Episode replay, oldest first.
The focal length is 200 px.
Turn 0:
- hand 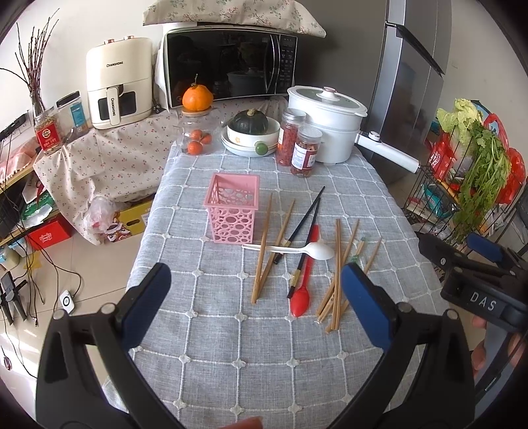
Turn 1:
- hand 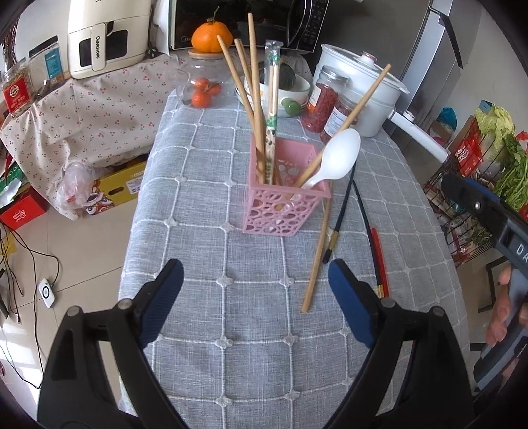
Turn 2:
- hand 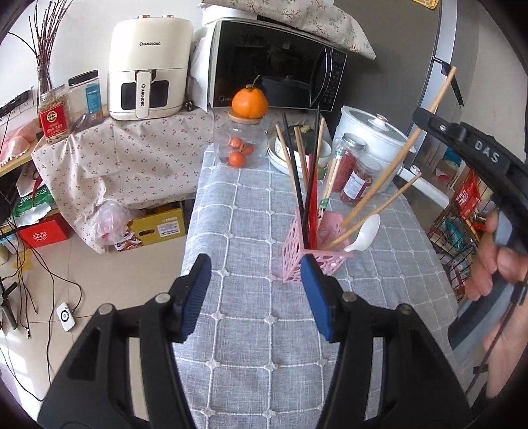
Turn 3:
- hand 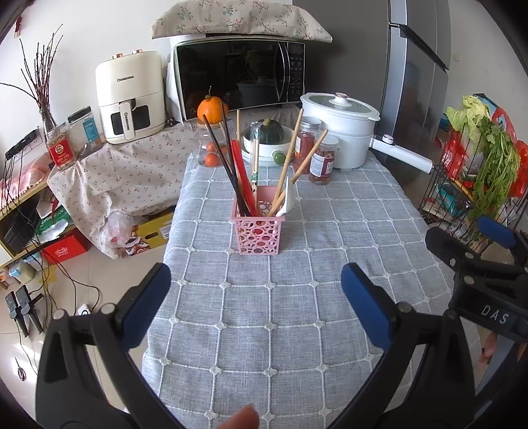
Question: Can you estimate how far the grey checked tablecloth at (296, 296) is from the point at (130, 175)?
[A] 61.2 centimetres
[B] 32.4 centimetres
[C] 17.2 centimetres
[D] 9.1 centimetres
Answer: A

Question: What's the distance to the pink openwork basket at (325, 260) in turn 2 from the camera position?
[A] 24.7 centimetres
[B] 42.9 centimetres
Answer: A

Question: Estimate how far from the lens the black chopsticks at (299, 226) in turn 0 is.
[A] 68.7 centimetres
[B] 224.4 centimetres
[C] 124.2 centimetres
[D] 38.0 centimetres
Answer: D

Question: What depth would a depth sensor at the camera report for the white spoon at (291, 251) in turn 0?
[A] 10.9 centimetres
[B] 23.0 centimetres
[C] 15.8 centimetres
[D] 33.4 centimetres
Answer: D

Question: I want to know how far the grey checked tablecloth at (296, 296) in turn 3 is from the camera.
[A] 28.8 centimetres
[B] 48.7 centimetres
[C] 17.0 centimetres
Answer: A

